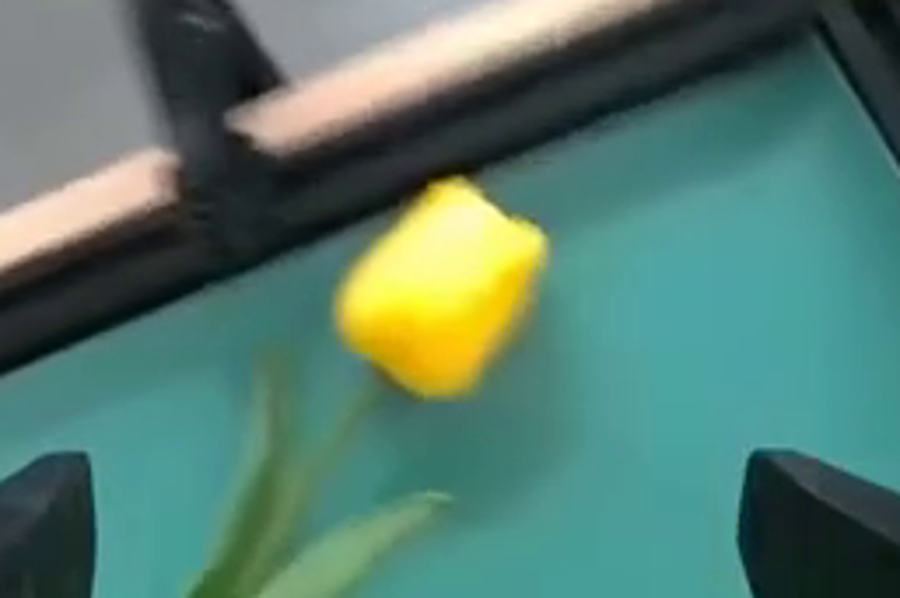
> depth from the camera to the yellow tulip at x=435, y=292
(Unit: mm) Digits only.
243
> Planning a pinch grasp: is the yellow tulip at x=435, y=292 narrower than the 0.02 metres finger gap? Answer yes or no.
No.
